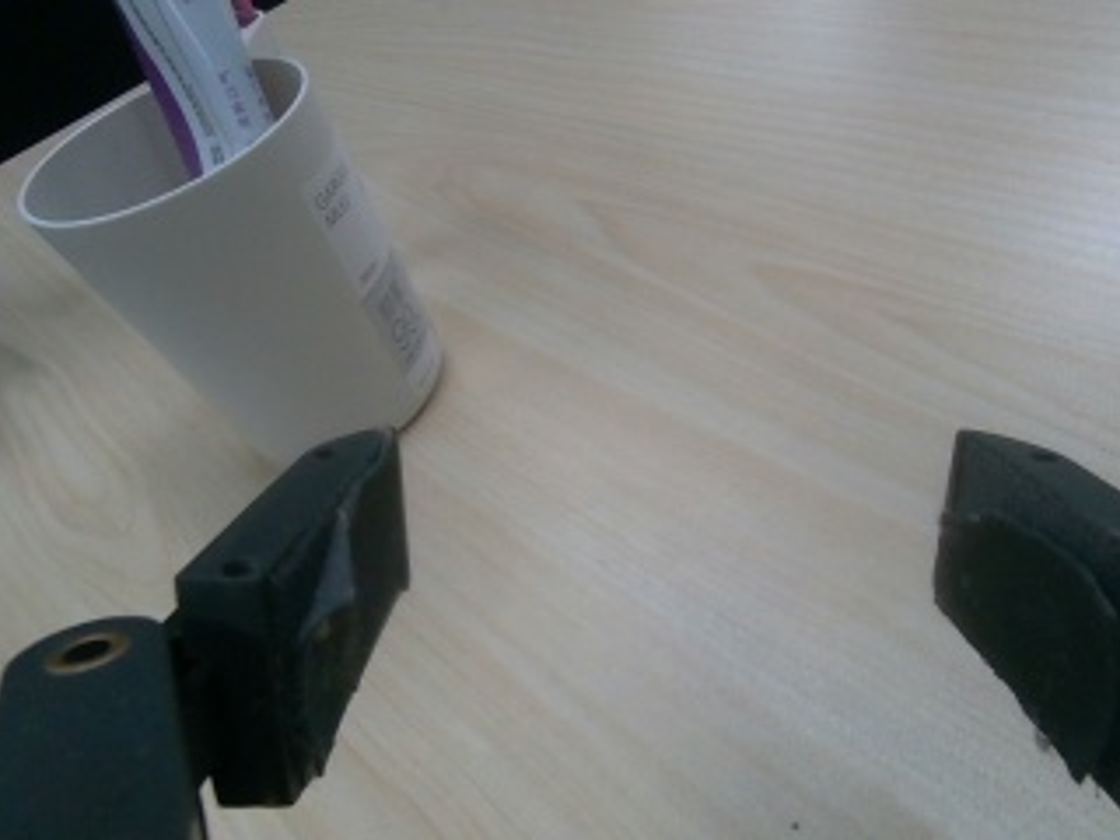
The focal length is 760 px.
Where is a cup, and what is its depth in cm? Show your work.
Position in the image: (239, 260)
Opposite edges: (136, 328), (372, 206)
Apparent size = sqrt((372 - 136)^2 + (328 - 206)^2) = 266 px
Actual size: about 6.7 cm
Distance from the camera = focal length * actual size / apparent size = 760 * 6.7 / 266 = 19.1 cm
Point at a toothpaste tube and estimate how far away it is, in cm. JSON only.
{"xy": [222, 96], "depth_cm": 19.0}
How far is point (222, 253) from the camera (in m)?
0.177
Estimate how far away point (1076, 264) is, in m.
0.220
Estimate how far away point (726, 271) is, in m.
0.256
